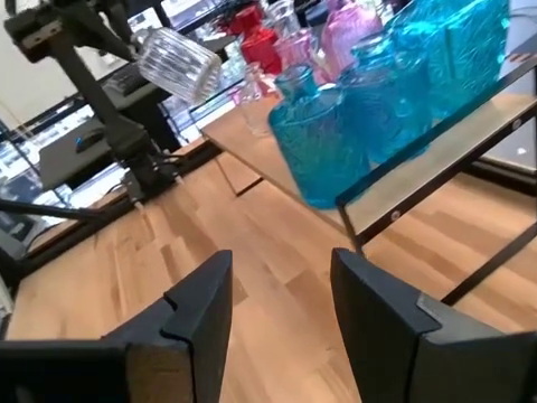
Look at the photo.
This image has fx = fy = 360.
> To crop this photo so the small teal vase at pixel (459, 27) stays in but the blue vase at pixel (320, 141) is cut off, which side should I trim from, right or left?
left
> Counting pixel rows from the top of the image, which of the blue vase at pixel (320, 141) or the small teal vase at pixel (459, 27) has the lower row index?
the small teal vase
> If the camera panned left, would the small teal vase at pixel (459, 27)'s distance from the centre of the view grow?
yes
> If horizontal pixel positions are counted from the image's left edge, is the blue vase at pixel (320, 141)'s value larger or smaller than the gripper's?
larger
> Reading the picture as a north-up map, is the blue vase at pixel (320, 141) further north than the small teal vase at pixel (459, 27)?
no
